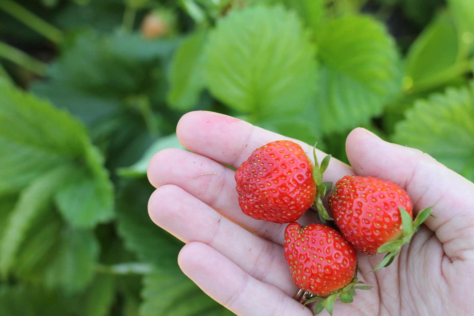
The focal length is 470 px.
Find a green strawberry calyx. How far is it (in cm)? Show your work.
Pixel: (321, 185)
Opposite edges: (316, 142), (324, 223)
Span in the image = √((324 - 316)² + (223 - 142)²) = 81 px
Physical span ≈ 3.2 cm
Distance from the camera = focal length × physical span / span in the image = 470 × 3.2 / 81 = 18.6 cm
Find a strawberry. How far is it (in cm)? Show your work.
Pixel: (373, 215)
Opposite edges: (334, 187), (408, 239)
Span in the image = √((408 - 334)² + (239 - 187)²) = 90 px
Physical span ≈ 3.4 cm
Distance from the camera = focal length × physical span / span in the image = 470 × 3.4 / 90 = 17.8 cm
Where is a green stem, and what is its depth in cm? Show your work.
Pixel: (125, 268)
Opposite edges: (95, 269), (152, 268)
Span in the image = √((152 - 95)² + (269 - 268)²) = 57 px
Physical span ≈ 3.5 cm
Distance from the camera = focal length × physical span / span in the image = 470 × 3.5 / 57 = 28.9 cm
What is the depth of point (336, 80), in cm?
26.7
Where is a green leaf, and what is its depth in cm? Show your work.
Pixel: (354, 72)
Opposite edges: (344, 129), (365, 16)
Span in the image = √((365 - 344)² + (129 - 16)²) = 115 px
Physical span ≈ 6.4 cm
Distance from the camera = focal length × physical span / span in the image = 470 × 6.4 / 115 = 26.2 cm
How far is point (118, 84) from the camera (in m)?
0.32
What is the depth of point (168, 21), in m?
0.34
